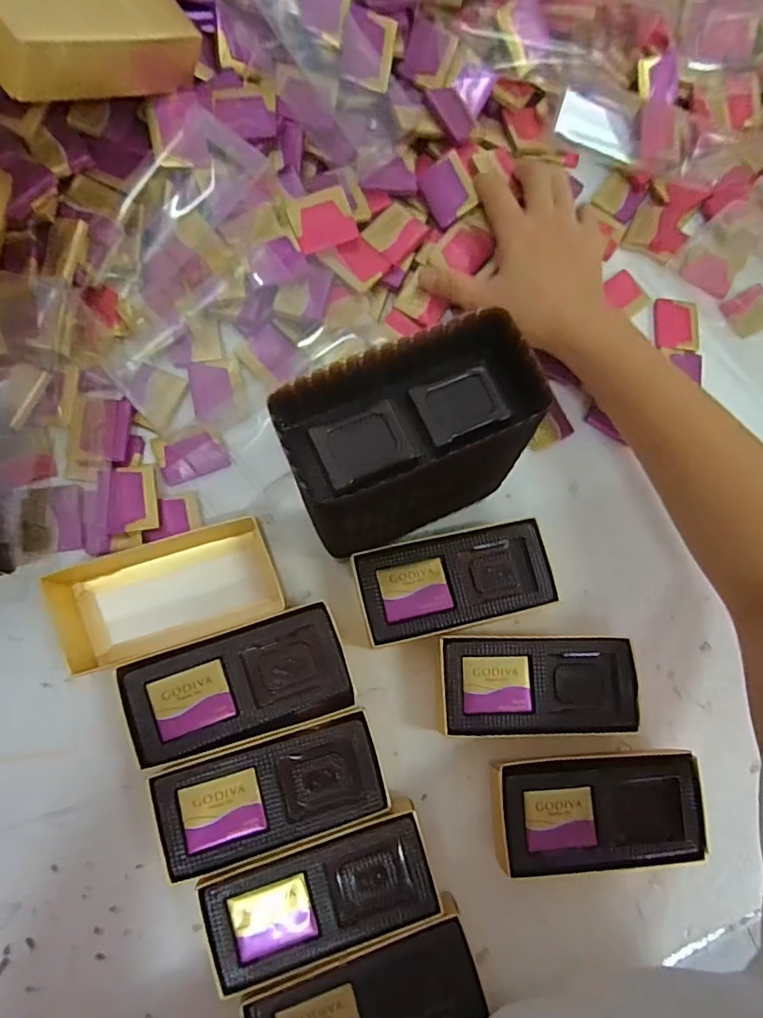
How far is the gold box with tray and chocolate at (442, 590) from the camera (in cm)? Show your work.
Edge pixels: (361, 604), (548, 558)
True span ≈ 11.7 cm
Span in the image = √((548 - 361)² + (604 - 558)²) = 193 px
Focal length ≈ 510 px
Distance = focal length × true span / span in the image = 510 × 11.7 / 193 = 30.9 cm
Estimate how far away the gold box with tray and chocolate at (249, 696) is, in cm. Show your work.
Edge pixels: (126, 721), (343, 651)
True span ≈ 12.8 cm
Span in the image = √((343 - 126)² + (721 - 651)²) = 228 px
Distance = focal length × true span / span in the image = 510 × 12.8 / 228 = 28.6 cm
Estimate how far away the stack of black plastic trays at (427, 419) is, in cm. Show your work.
Edge pixels: (295, 480), (545, 380)
True span ≈ 13.7 cm
Span in the image = √((545 - 295)² + (480 - 380)²) = 269 px
Distance = focal length × true span / span in the image = 510 × 13.7 / 269 = 26.0 cm
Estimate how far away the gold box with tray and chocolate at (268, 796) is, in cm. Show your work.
Edge pixels: (158, 833), (379, 761)
True span ≈ 12.7 cm
Span in the image = √((379 - 158)² + (833 - 761)²) = 232 px
Distance = focal length × true span / span in the image = 510 × 12.7 / 232 = 27.9 cm
